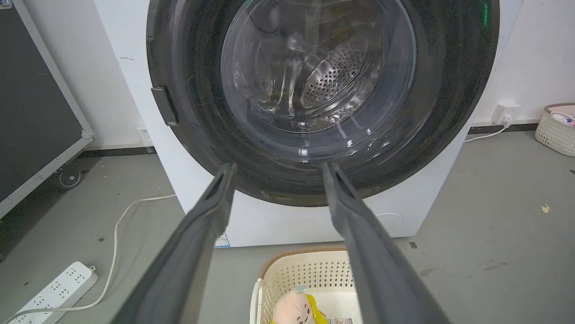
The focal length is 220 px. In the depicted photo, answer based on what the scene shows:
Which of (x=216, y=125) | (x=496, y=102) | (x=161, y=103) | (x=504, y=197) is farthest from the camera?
(x=496, y=102)

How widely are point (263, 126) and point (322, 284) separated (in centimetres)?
40.0

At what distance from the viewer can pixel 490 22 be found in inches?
10.10

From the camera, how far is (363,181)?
1.347 feet

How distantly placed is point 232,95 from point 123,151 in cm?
101.5

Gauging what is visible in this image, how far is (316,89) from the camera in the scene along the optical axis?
0.392 meters

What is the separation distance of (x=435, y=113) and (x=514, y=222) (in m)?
0.635

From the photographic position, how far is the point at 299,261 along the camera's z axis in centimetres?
47.9

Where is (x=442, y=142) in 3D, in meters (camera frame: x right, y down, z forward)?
(0.264, -0.026, 0.359)

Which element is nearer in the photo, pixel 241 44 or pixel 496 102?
pixel 241 44

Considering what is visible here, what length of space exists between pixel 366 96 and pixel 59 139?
1115mm

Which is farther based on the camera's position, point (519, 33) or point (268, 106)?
point (519, 33)

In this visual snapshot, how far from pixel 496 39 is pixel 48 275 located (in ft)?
3.792

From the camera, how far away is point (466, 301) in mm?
497

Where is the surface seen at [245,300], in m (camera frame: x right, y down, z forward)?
(-0.096, 0.348, 0.531)

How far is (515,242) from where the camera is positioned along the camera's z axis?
597 mm

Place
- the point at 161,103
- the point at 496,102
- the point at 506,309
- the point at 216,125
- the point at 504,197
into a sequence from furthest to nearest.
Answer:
the point at 496,102 > the point at 504,197 > the point at 506,309 > the point at 216,125 > the point at 161,103

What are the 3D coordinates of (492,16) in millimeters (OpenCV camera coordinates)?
(259, -177, 252)

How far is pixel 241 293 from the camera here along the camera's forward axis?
54.5cm

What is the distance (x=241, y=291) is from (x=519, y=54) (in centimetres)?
133.7

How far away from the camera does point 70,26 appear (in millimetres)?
736

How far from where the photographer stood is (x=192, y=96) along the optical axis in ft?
1.112
